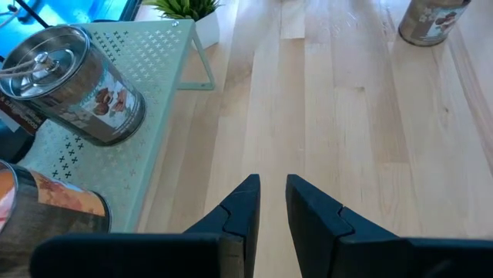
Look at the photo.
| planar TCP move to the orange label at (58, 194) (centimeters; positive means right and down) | [-14.8, +4.1] |
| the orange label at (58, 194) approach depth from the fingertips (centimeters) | 5.8 |
